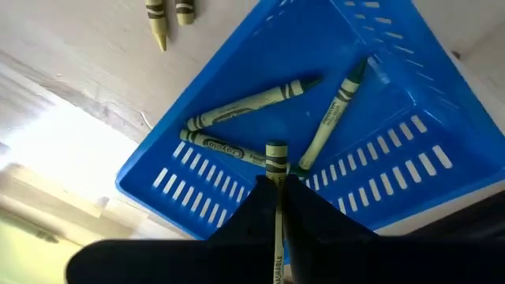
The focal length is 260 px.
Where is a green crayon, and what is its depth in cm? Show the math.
Location: (285, 91)
Opposite edges: (187, 126), (322, 79)
Apparent span = √((322 - 187)² + (126 - 79)²) = 143 px
Real span ≈ 8.9 cm
Distance = focal length × real span / apparent span = 260 × 8.9 / 143 = 16.2 cm
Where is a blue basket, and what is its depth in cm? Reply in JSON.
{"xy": [413, 153], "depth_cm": 13.6}
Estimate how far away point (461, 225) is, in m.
0.192
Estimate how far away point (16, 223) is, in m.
0.298
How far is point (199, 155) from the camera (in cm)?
18.0
